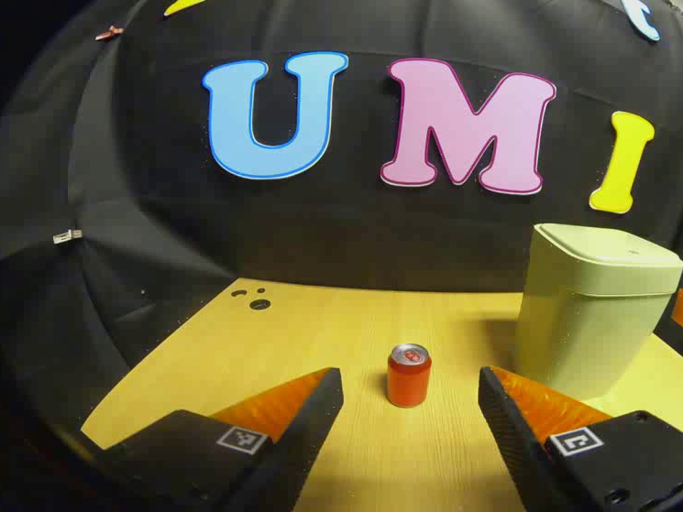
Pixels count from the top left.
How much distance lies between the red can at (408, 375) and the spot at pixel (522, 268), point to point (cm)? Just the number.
46.5
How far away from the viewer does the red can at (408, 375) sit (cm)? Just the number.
33.7
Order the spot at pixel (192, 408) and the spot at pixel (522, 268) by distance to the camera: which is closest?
spot at pixel (192, 408)
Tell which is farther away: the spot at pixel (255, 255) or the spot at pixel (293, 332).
spot at pixel (255, 255)
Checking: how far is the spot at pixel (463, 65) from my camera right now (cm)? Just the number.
41.8
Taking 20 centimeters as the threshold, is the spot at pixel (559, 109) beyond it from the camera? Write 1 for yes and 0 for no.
1
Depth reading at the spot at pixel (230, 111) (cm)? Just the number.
54.6
